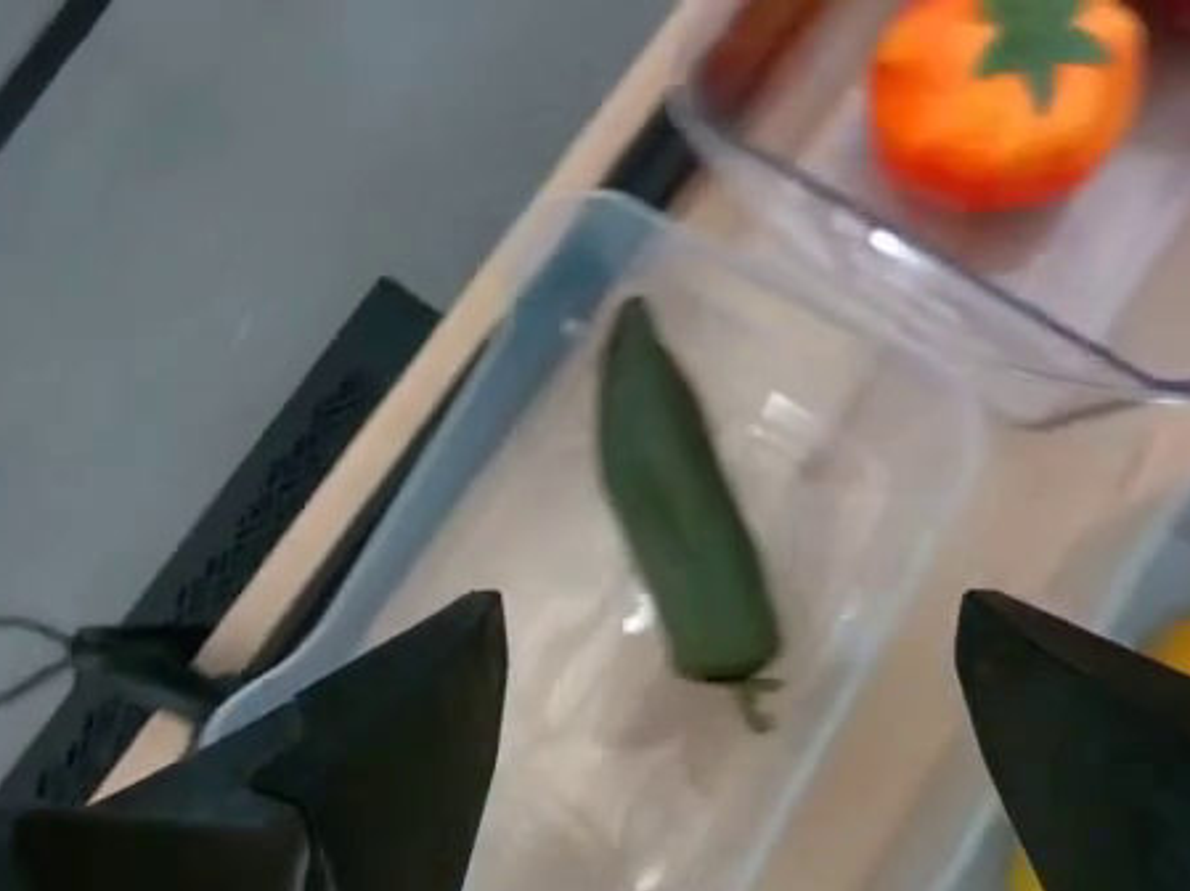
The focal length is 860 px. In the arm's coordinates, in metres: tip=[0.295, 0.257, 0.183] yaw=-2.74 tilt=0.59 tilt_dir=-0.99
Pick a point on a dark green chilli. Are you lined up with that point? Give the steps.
Dark green chilli: pixel (685, 531)
Spot straight below the gripper: (749, 666)
Gap right in the picture ≈ -0.019 m
Gap up in the picture ≈ 0.041 m
Picture right, in the arm's axes = (cos(yaw), sin(yaw)) = (cos(-2.74), sin(-2.74)) = (-0.920, -0.391)
Picture up, in the arm's axes = (-sin(yaw), cos(yaw)) = (0.391, -0.920)
Move = gap right · picture right + gap up · picture up = -0.019 · (-0.920, -0.391) + 0.041 · (0.391, -0.920) = (0.034, -0.030) m
Goal = tip + move = (0.295, 0.257) + (0.034, -0.030) = (0.329, 0.227) m
Distance to move = √(0.034² + (-0.030)²) = 0.045 m
Lined up (within 0.02 m)? 0.045 ≥ 0.02, so no
